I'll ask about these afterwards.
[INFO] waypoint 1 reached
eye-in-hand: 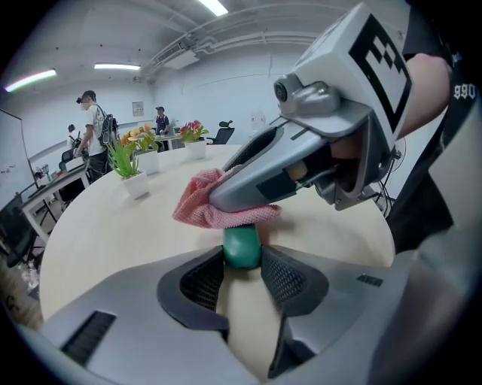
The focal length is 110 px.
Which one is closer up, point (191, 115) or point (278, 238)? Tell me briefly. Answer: Going with point (278, 238).
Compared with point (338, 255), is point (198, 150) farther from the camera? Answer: Yes
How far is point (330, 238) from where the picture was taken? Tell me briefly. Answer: Around 5.0 inches.
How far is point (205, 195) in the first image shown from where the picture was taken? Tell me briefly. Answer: 4.7 inches.
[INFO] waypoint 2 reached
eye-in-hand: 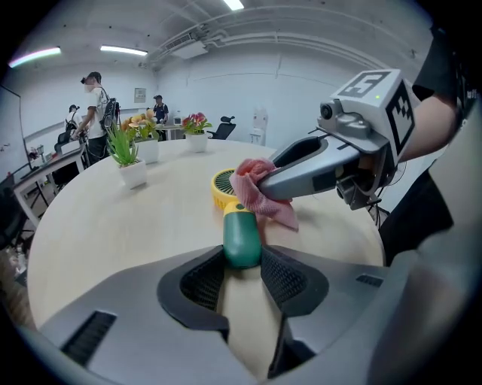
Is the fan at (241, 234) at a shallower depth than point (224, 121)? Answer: Yes
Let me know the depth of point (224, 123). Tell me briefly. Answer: 90.1 inches or so.
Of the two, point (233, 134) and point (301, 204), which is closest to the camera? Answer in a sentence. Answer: I'd say point (301, 204).
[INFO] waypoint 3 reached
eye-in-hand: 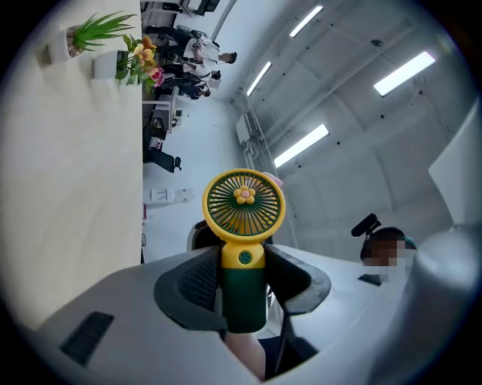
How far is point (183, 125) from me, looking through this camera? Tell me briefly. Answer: Roughly 121.3 inches from the viewpoint.
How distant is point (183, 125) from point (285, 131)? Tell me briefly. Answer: Around 121.9 inches.
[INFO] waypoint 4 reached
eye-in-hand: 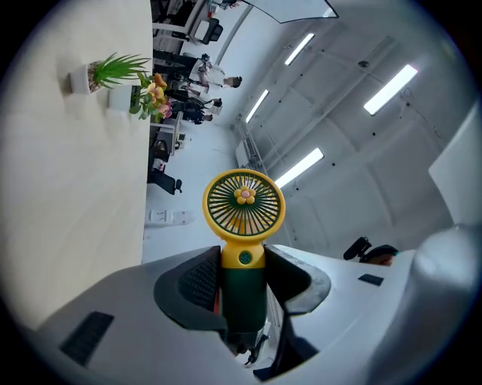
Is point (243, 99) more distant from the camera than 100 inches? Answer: Yes
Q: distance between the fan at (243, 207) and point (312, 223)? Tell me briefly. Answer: approx 123.5 inches
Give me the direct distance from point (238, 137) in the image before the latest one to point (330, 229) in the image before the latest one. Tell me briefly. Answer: 155.6 inches or so.
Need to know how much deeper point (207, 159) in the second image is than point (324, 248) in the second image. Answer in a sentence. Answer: It's 9.4 inches farther away.
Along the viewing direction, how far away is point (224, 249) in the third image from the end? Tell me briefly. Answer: 4.4 inches.
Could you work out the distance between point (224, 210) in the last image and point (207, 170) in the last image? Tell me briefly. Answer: Approximately 143.7 inches.
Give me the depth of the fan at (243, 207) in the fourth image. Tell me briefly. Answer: 3.9 inches.
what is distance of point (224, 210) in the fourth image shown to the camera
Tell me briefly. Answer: 3.9 inches.
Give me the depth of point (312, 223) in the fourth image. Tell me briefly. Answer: 100.3 inches or so.
